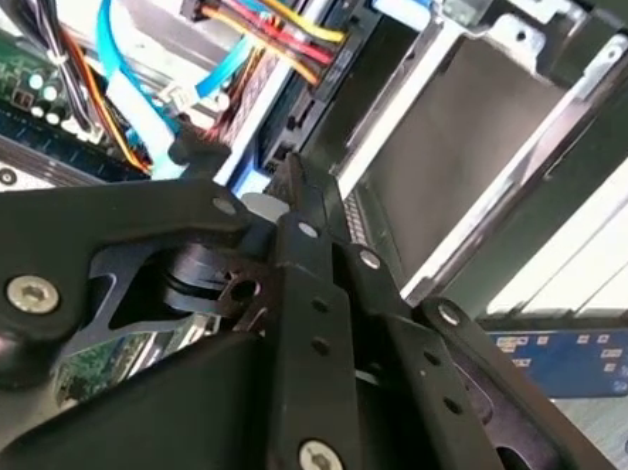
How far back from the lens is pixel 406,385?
I'd say 89 millimeters.
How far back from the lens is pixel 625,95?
I'd say 170 millimeters.
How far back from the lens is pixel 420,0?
I'd say 163 millimeters.
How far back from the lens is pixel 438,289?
I'd say 206 millimeters.
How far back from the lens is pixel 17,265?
I'd say 71 millimeters.
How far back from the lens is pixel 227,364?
I'd say 81 millimeters.
